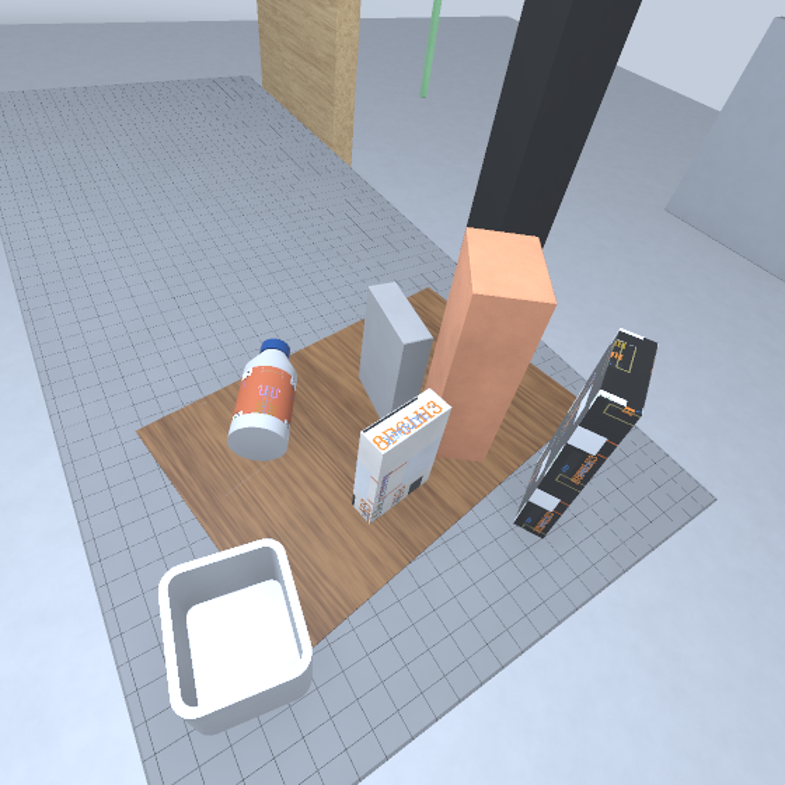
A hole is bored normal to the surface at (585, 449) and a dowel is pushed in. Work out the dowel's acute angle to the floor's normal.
~90 degrees.
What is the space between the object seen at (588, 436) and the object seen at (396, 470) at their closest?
~85mm.
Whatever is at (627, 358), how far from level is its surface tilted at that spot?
~0 degrees.
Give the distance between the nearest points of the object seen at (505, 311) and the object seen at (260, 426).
~127mm.
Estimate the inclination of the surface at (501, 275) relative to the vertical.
~90 degrees.
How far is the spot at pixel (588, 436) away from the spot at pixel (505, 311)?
~102mm.
